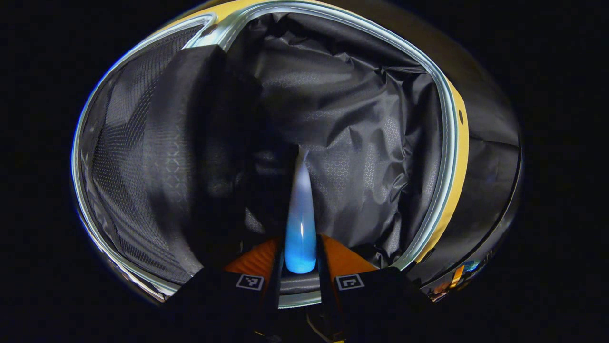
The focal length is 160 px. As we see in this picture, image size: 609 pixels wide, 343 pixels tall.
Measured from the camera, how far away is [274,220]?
0.139m

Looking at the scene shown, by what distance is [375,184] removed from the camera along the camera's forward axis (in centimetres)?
16.0

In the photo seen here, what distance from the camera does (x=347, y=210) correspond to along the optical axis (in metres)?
0.162

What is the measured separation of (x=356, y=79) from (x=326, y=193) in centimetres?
14.4

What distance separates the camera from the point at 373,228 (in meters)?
0.179

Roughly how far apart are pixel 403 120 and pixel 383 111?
3.3cm

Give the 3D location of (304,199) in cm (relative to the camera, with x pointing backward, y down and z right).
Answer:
(-11.5, 2.3, 0.1)

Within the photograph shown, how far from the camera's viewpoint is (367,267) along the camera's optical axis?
0.247 ft

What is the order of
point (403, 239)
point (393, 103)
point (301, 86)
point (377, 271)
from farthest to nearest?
point (403, 239) → point (393, 103) → point (301, 86) → point (377, 271)

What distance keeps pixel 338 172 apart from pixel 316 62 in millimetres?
131

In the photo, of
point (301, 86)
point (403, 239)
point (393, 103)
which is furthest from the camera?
point (403, 239)

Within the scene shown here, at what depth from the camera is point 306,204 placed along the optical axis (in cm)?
11.4

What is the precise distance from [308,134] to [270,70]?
0.257 feet

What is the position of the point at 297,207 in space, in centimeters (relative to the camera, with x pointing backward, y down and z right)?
(-11.3, 3.0, -0.5)

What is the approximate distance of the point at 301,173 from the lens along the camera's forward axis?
0.393 ft

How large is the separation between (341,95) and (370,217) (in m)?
0.166

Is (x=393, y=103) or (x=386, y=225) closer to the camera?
(x=393, y=103)

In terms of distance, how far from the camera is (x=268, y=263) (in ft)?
0.282

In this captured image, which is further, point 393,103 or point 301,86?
point 393,103

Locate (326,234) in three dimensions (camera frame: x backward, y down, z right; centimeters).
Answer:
(-16.3, 8.2, 2.6)

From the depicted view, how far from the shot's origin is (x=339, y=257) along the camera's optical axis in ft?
0.305

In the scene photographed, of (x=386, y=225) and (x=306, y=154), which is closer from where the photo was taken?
(x=306, y=154)

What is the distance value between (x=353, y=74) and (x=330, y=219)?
7.31 inches
